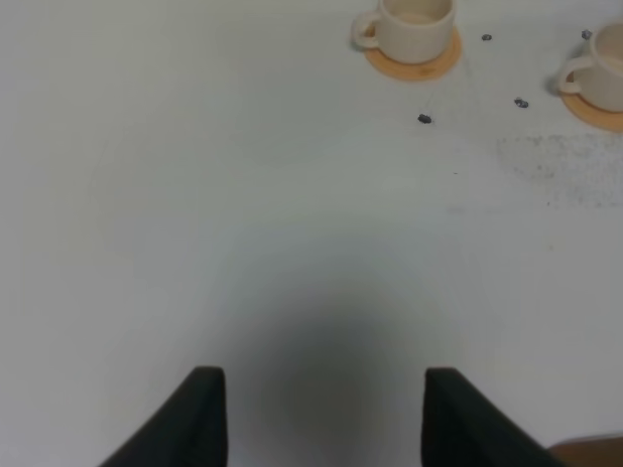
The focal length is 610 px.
(1) What distance is the desk at [188, 195] from the camera at?
Solution: Approx. 40.5 centimeters.
(2) Need the farther of point [407, 361] and point [420, 153] from the camera.
Solution: Point [420, 153].
(3) Does point [92, 239] fall at a range of less than 84 centimeters from the camera? Return a boolean.
Solution: True
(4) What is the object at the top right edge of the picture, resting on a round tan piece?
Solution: A small cup
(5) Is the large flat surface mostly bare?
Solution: Yes, it is.
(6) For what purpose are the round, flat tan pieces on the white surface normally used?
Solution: Protecting a surface beneath drinks
